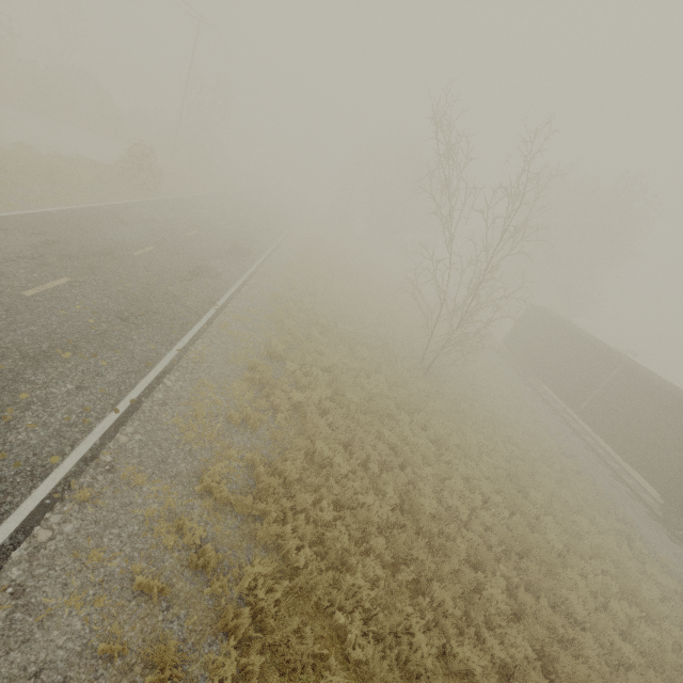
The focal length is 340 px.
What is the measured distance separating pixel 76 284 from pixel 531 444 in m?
19.7

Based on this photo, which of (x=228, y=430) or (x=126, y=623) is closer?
(x=126, y=623)

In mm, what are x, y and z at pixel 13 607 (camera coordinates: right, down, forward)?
(-4065, 3298, 4230)

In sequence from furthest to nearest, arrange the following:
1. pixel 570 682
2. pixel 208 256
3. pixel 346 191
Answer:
pixel 346 191 → pixel 208 256 → pixel 570 682

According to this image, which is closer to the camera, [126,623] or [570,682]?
[126,623]

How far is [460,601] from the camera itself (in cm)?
720

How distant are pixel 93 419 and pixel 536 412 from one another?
72.0 feet

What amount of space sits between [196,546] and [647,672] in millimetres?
10714

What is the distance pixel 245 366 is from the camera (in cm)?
1088

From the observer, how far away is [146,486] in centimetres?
625

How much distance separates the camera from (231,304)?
13938mm

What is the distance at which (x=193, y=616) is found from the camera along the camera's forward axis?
5004 millimetres

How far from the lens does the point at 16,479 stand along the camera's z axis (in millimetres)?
5215

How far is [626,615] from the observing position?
9594mm

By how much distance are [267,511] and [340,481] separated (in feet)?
7.74

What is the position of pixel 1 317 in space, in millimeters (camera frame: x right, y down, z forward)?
(-7496, -530, 7531)

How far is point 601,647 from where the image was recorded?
327 inches

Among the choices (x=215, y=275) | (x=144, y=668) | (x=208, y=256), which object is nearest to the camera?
(x=144, y=668)

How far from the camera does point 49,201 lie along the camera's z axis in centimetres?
1402

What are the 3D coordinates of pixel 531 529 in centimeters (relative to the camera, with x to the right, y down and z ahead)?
(622, 615, 1116)

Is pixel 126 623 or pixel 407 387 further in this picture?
pixel 407 387
